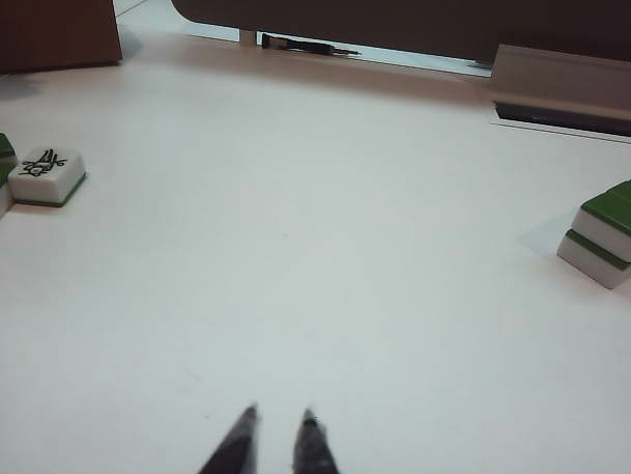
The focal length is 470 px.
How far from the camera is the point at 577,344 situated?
270 mm

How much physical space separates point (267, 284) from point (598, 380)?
0.19 m

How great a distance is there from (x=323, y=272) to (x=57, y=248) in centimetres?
16.5

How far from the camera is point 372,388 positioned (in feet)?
0.77

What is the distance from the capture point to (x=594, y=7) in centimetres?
54.1

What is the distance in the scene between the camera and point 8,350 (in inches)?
9.22

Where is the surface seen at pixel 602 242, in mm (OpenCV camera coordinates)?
(188, 3, 306)

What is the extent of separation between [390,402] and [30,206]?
0.27m

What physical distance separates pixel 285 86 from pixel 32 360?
1.317 ft

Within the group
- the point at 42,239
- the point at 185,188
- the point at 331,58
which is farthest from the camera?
the point at 331,58

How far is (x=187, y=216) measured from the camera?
1.091 ft

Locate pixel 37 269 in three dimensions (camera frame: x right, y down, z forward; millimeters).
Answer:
(-162, 19, 279)

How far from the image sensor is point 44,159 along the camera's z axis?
33.4 cm

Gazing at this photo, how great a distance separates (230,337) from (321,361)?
0.05 meters

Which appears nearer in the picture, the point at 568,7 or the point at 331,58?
the point at 568,7

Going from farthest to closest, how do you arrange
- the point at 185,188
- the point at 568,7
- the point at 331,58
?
the point at 331,58 → the point at 568,7 → the point at 185,188

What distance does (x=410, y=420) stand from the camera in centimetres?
22.3

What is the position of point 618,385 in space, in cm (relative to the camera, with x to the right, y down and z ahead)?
(16.2, 8.0, 25.0)

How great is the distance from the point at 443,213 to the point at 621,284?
0.13m

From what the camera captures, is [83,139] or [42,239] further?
[83,139]

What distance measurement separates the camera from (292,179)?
1.260ft

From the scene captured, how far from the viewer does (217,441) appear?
8.15 inches

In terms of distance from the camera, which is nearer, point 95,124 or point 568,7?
point 95,124
